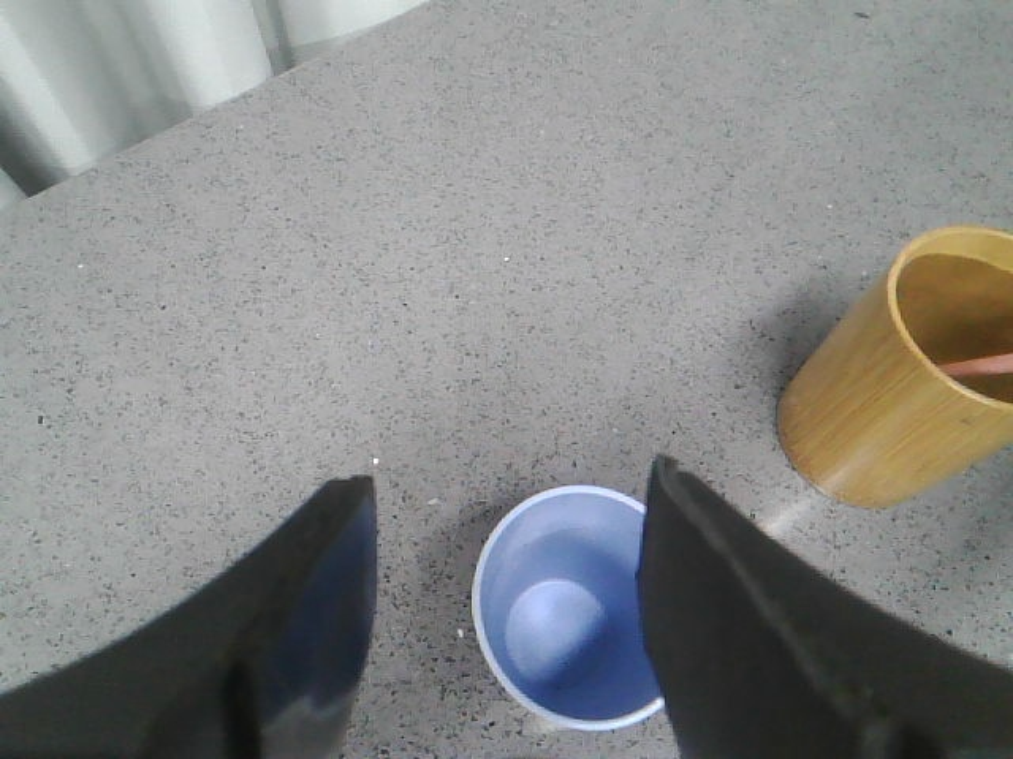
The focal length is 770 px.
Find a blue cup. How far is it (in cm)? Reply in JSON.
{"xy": [554, 592], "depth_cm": 36.0}
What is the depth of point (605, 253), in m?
0.452
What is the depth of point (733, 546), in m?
0.091
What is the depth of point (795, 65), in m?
0.525
